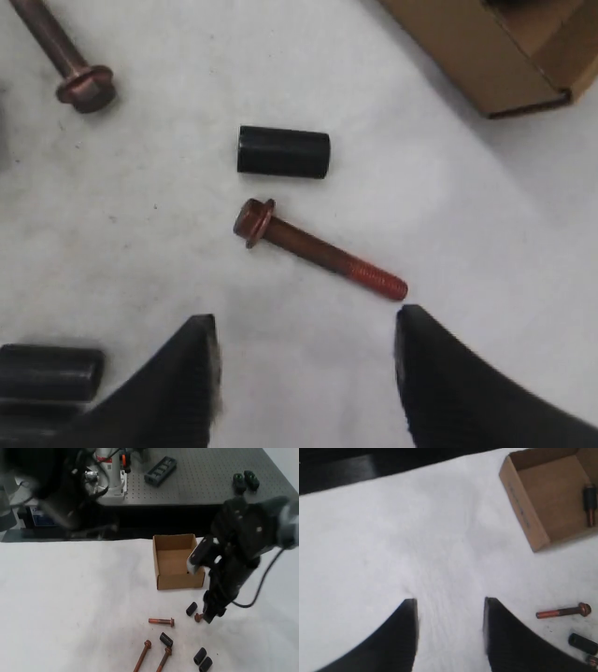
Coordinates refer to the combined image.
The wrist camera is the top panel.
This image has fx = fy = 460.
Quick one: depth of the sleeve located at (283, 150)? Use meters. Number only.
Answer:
0.182
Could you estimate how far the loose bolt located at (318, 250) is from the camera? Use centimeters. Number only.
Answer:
19.0
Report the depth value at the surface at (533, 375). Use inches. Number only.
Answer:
8.5
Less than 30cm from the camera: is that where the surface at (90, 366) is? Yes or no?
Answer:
Yes
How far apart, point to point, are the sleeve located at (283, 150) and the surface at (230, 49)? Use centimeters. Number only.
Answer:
5.5
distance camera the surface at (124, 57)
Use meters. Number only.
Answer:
0.196
